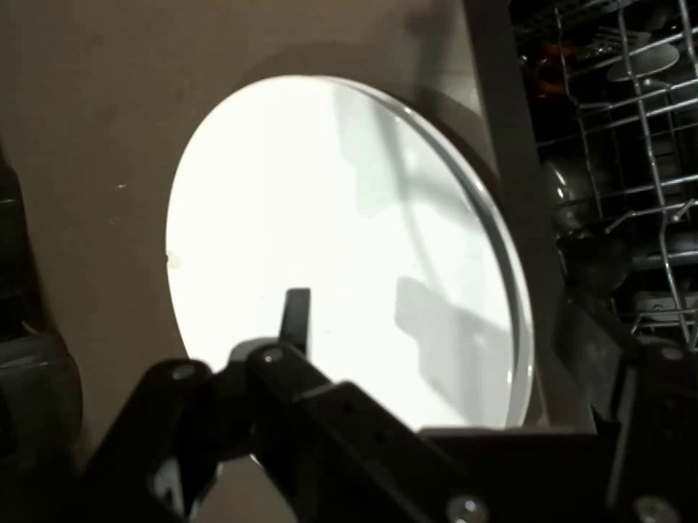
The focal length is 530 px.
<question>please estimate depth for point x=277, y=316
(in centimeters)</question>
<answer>The camera is separated from point x=277, y=316 by 26.3 centimeters.</answer>
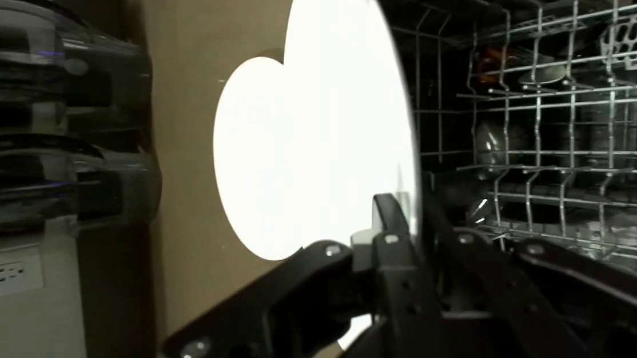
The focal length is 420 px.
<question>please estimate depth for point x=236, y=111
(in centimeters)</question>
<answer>The camera is separated from point x=236, y=111 by 45.0 centimeters.</answer>
